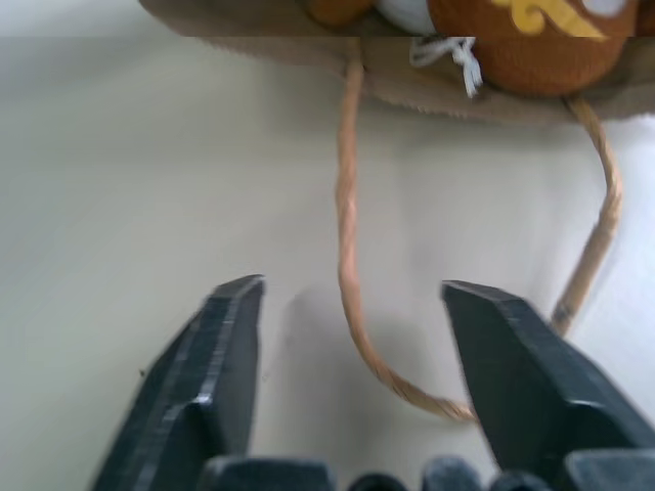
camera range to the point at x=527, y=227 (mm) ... 133
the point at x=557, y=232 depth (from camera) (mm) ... 131
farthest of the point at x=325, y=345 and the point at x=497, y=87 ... point at x=497, y=87
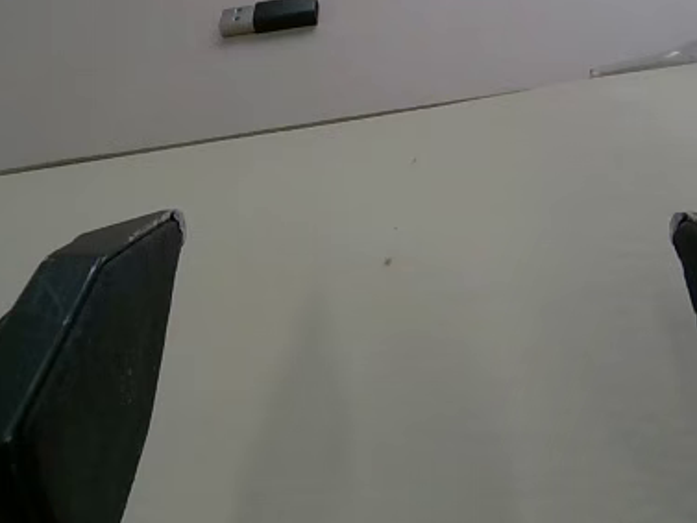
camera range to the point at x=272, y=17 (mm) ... 264
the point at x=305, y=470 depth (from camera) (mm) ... 144
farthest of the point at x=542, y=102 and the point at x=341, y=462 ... point at x=542, y=102
